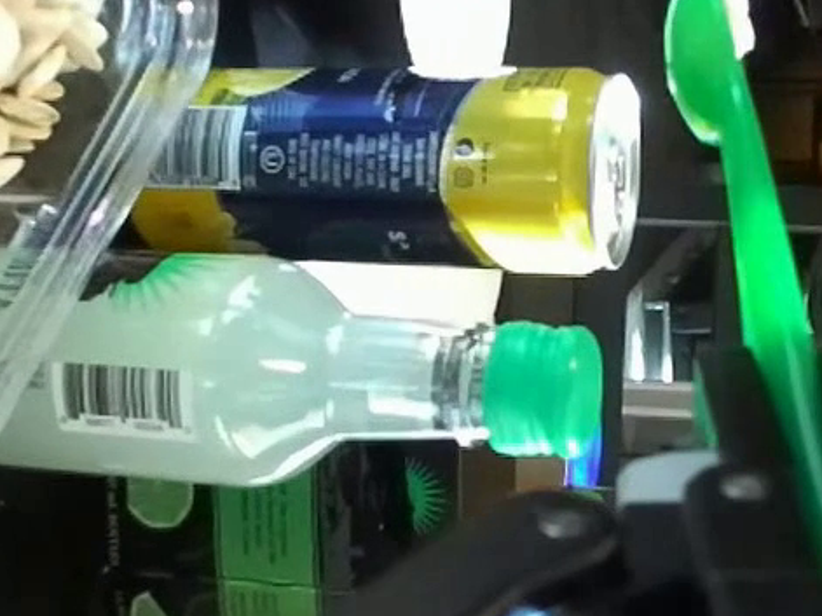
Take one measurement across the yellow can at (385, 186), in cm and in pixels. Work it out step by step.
Actual size ≈ 5.2 cm
Edges: (382, 261), (391, 75)
Apparent size = √((391 - 382)² + (261 - 75)²) = 186 px
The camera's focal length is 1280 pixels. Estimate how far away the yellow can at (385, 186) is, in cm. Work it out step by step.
Depth = focal length · actual size / apparent size = 1280 · 5.2 / 186 = 35.8 cm
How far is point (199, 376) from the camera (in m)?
0.25
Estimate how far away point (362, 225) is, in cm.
35.1
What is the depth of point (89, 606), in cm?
36.6
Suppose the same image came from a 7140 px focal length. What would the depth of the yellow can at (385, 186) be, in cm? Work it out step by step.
Depth = focal length · actual size / apparent size = 7140 · 5.2 / 186 = 199.6 cm
